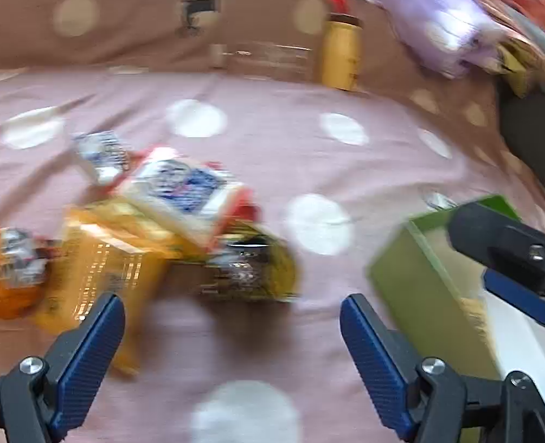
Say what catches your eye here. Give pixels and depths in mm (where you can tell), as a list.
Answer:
- pink polka-dot sheet (247, 425): 182 mm
- box (424, 284): 230 mm
- clear container (267, 59)
- brown dotted cushion (126, 14): 408 mm

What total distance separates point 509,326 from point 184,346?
0.35m

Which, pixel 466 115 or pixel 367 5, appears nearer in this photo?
pixel 367 5

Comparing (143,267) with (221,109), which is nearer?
(143,267)

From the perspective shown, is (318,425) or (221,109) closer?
(318,425)

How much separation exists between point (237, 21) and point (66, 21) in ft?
0.92

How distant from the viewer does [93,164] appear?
225 mm

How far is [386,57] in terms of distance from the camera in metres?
0.57

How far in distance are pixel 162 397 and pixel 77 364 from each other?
0.13m

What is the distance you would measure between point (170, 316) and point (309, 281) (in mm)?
114

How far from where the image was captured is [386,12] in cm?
52.5

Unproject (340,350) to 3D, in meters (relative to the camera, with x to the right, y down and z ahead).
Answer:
(0.053, 0.097, 0.236)

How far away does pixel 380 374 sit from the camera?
8.3cm

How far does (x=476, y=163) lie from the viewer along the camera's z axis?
55.4 cm

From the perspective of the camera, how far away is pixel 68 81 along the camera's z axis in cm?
35.5

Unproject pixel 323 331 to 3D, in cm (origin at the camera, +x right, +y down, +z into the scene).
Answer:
(4.0, 8.4, 24.3)

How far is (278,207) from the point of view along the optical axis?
12.37 inches

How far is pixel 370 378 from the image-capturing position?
3.57 inches
